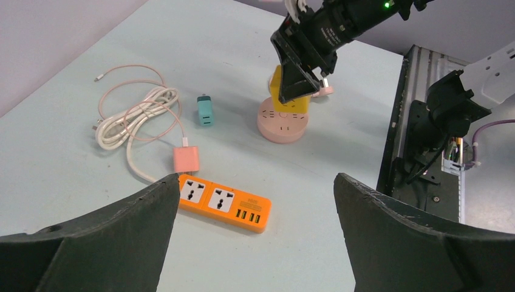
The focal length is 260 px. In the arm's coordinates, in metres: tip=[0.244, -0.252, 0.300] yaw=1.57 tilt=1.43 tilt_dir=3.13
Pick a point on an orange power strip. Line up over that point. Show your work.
Orange power strip: at (222, 203)
Where the gripper would land: (248, 262)
Error right in the picture ~ -0.043 m
Error up in the picture ~ 0.081 m
Picture right, in the arm's axes = (cos(yaw), sin(yaw)) = (cos(1.57), sin(1.57)) = (0.001, 1.000)
Picture up, in the arm's axes = (-sin(yaw), cos(yaw)) = (-1.000, 0.001)
Move = error right * picture right + error up * picture up = -0.043 * (0.001, 1.000) + 0.081 * (-1.000, 0.001) = (-0.081, -0.043) m
New position = tip + move = (0.244, -0.252) + (-0.081, -0.043) = (0.163, -0.295) m
Distance to move = sqrt((-0.081)**2 + (-0.043)**2) = 0.092 m
Lined up to begin with (within 0.02 m)? 0.092 >= 0.02, so no
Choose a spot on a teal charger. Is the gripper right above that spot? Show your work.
Teal charger: at (204, 104)
Where the gripper would land: (248, 262)
Error right in the picture ~ -0.089 m
Error up in the picture ~ 0.269 m
Picture right, in the arm's axes = (cos(yaw), sin(yaw)) = (cos(1.57), sin(1.57)) = (0.001, 1.000)
Picture up, in the arm's axes = (-sin(yaw), cos(yaw)) = (-1.000, 0.001)
Move = error right * picture right + error up * picture up = -0.089 * (0.001, 1.000) + 0.269 * (-1.000, 0.001) = (-0.269, -0.089) m
New position = tip + move = (0.244, -0.252) + (-0.269, -0.089) = (-0.025, -0.341) m
Distance to move = sqrt((-0.269)**2 + (-0.089)**2) = 0.283 m
Lined up (within 0.02 m)? 0.283 >= 0.02, so no
